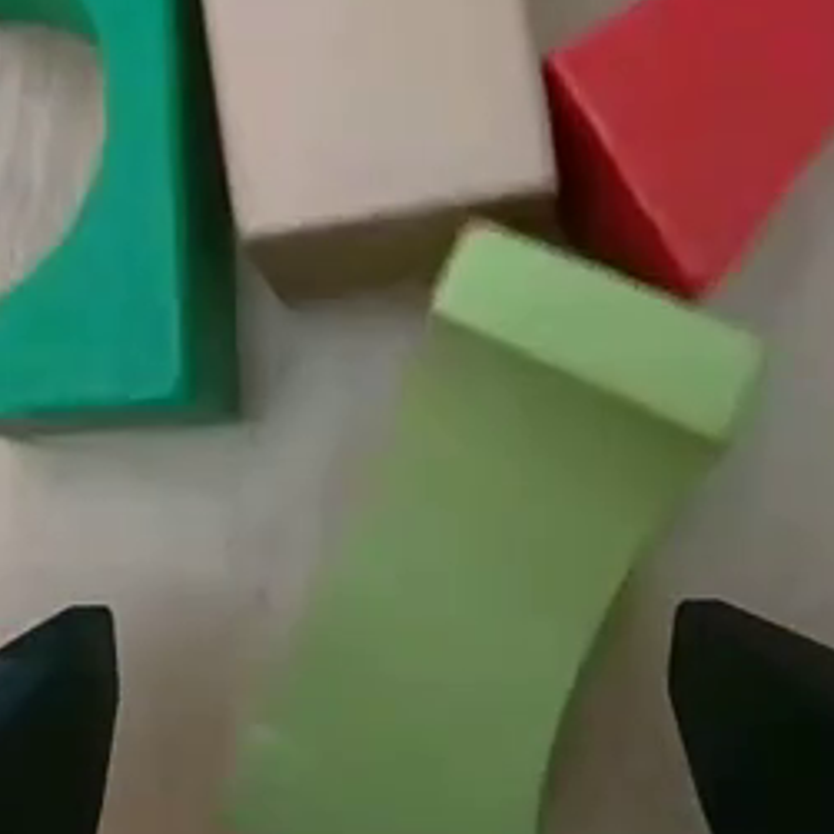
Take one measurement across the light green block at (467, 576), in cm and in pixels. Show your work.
Physical size ~ 2.9 cm
Edge pixels: (345, 524), (596, 631)
Size in pixels = sqrt((596 - 345)**2 + (631 - 524)**2) = 273 px
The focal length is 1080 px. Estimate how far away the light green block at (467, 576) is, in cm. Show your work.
Distance = focal length * physical size / size in pixels = 1080 * 2.9 / 273 = 11.5 cm
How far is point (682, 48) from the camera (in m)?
0.095
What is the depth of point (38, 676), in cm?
8.7
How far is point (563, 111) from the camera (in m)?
0.099
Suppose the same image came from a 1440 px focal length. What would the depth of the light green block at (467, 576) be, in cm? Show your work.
Distance = focal length * physical size / size in pixels = 1440 * 2.9 / 273 = 15.3 cm
